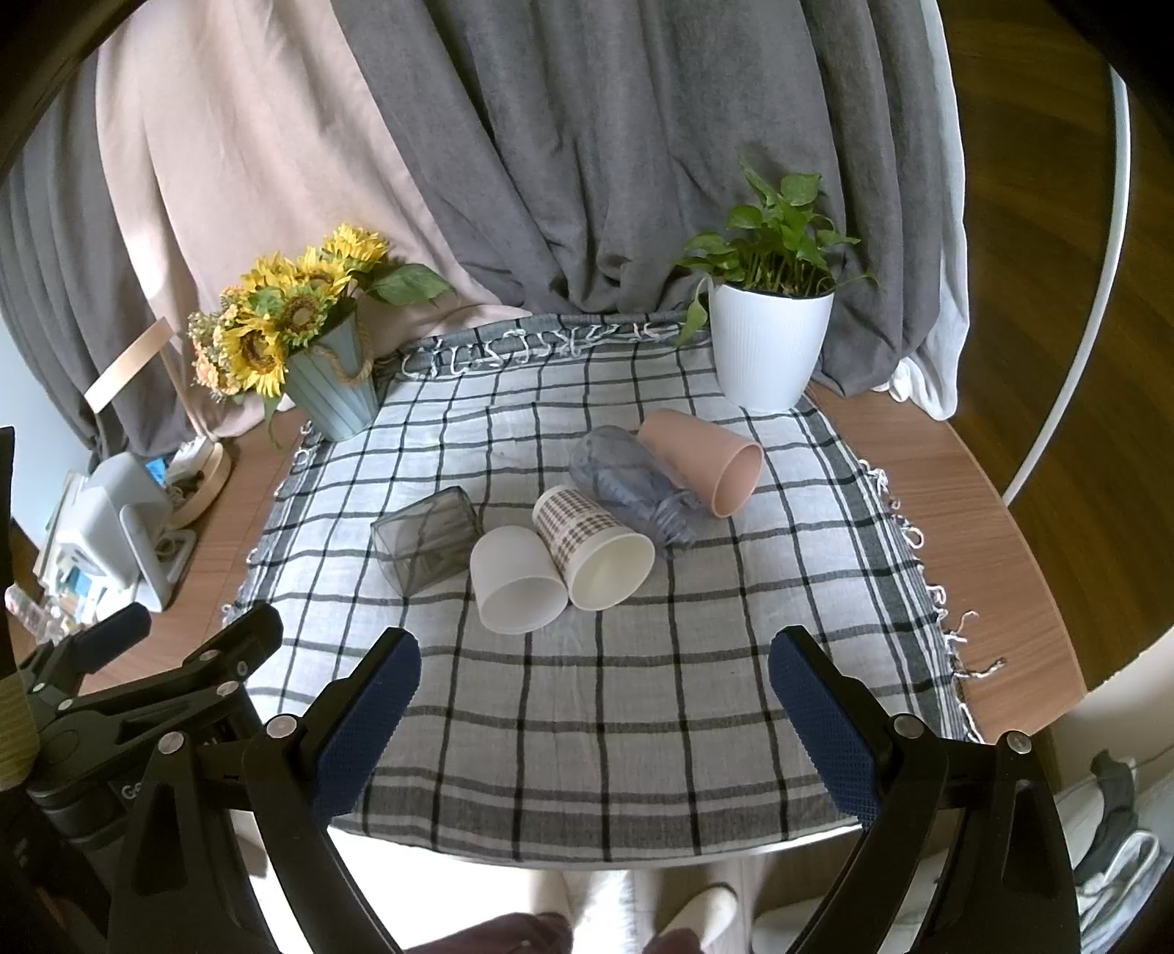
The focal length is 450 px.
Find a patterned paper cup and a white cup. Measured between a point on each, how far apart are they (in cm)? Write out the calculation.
Patterned paper cup: at (605, 561), depth ≈ 32.3 cm
White cup: at (519, 591), depth ≈ 31.0 cm
Offset across the image ≈ 6.3 cm
Depth offset = 32.3 - 31.0 = 1.3 cm
Straight-line distance = √(offset across the image² + depth offset²) = √(6.3² + 1.3²) = 6.4 cm
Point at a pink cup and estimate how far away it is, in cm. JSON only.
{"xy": [719, 461], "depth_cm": 35.4}
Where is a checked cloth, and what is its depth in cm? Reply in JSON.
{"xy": [625, 733], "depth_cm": 28.3}
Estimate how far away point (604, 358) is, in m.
0.592
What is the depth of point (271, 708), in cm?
30.5
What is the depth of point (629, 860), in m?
0.225
